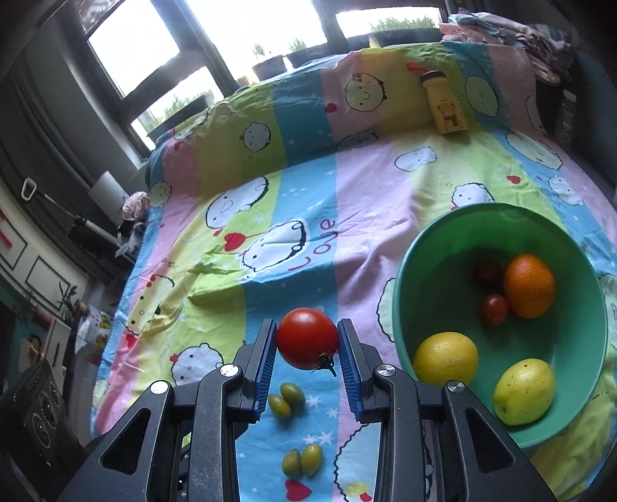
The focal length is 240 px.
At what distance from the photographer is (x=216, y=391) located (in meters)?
0.065

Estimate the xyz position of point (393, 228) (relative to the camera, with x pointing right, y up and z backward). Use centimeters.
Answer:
(10.3, 4.3, -26.7)

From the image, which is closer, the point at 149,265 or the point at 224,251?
the point at 224,251

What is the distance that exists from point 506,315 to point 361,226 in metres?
0.207

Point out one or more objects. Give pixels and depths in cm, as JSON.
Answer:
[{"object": "red tomato", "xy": [306, 338], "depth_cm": 10.6}, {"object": "cartoon bedsheet", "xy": [269, 216], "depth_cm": 41.0}]

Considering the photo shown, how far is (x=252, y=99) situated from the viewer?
1.541 feet

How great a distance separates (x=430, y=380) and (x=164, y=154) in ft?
2.520

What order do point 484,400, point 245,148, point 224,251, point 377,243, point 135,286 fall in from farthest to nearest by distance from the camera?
point 245,148 > point 135,286 > point 224,251 > point 377,243 > point 484,400

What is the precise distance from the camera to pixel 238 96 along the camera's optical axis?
0.483 m

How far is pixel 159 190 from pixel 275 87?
0.432 meters

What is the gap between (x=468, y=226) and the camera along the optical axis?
0.187 meters

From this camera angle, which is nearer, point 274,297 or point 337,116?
point 274,297

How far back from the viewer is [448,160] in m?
0.324

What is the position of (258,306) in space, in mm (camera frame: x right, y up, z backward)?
(-59, -53, -288)

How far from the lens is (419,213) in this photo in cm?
27.8

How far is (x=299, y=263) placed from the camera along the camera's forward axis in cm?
28.7

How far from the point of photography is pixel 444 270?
0.211m
